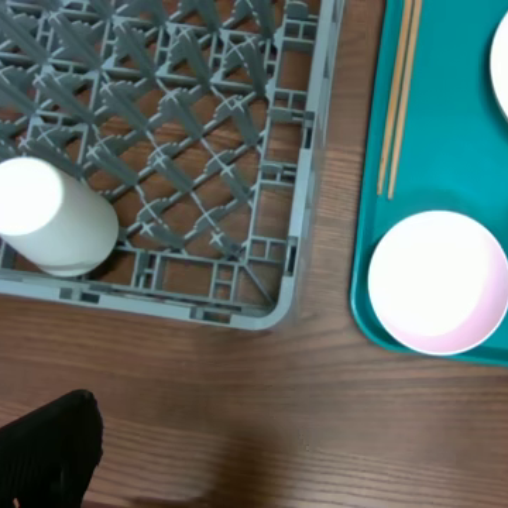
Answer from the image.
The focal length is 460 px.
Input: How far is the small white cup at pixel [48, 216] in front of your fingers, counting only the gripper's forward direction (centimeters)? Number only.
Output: 21.0
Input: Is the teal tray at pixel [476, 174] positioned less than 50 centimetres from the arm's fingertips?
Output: Yes
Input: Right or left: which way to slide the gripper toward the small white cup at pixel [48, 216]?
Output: left
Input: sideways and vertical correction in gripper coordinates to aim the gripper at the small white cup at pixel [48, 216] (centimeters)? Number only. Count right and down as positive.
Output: (-18.0, 3.8)
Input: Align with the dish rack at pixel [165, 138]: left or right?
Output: left
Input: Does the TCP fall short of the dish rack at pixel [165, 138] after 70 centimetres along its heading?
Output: No
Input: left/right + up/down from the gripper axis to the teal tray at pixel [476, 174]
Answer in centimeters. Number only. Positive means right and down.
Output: (14.8, 5.2)
